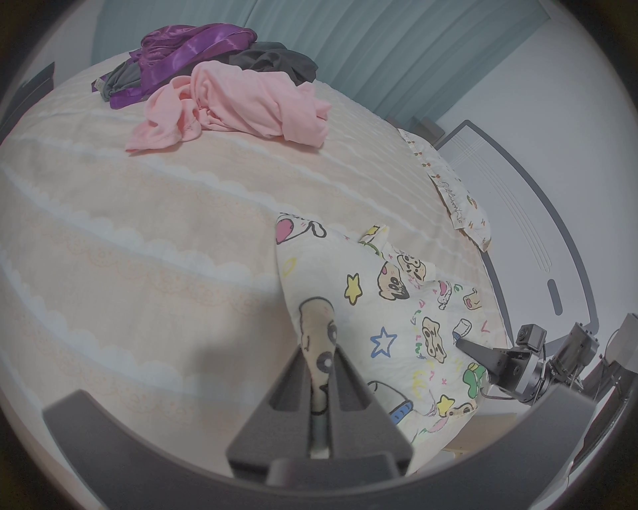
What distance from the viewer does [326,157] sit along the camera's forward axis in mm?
253

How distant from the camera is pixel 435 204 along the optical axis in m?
0.484

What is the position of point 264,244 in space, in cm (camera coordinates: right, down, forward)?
(-4.4, -0.9, 13.8)

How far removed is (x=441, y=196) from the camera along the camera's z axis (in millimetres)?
571

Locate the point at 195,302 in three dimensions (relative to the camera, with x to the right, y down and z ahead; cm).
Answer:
(-7.8, 3.0, 9.4)

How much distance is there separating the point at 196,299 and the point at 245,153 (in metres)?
0.164

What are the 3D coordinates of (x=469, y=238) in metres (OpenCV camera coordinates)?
(0.642, -0.070, 0.585)

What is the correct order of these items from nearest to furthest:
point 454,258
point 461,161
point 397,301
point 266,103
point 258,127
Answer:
point 397,301 → point 266,103 → point 258,127 → point 454,258 → point 461,161

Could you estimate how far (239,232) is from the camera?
0.431ft

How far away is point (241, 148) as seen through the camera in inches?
6.75

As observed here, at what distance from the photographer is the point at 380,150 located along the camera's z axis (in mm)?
441

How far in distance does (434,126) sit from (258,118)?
161.3 centimetres

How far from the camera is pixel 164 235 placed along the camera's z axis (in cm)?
9.9

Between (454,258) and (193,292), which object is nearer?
(193,292)

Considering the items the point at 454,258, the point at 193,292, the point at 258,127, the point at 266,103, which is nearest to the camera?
the point at 193,292

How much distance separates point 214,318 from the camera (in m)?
0.096

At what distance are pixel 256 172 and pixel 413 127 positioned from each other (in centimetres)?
170.7

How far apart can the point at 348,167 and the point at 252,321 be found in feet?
0.905

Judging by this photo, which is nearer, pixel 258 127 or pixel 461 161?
pixel 258 127

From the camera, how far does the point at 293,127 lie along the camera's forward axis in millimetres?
184

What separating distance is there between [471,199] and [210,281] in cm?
83.2

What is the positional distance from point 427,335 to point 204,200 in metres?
0.236
